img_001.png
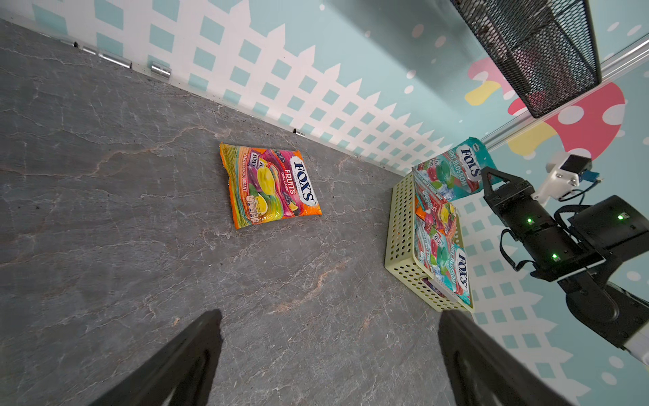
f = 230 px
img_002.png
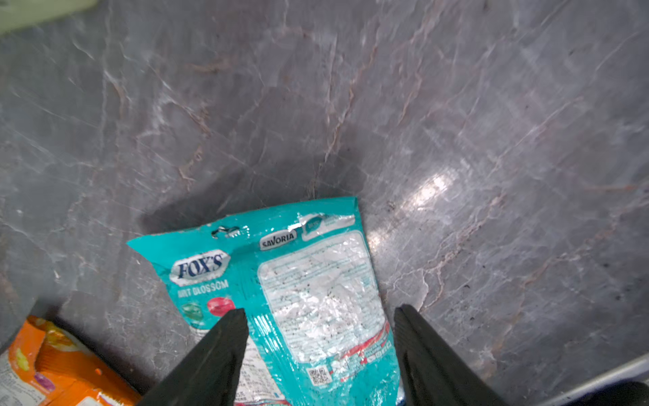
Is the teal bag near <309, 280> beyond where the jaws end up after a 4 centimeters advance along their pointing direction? Nope
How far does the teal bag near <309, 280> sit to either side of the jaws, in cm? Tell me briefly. Probably 0.7 centimeters to the left.
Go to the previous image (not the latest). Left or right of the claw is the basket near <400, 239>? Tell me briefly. Should be right.
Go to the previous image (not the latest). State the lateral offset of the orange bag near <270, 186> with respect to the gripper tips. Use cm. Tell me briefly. Should be 9.5 centimeters to the left.
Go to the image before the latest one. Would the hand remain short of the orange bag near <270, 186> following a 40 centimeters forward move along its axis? Nope
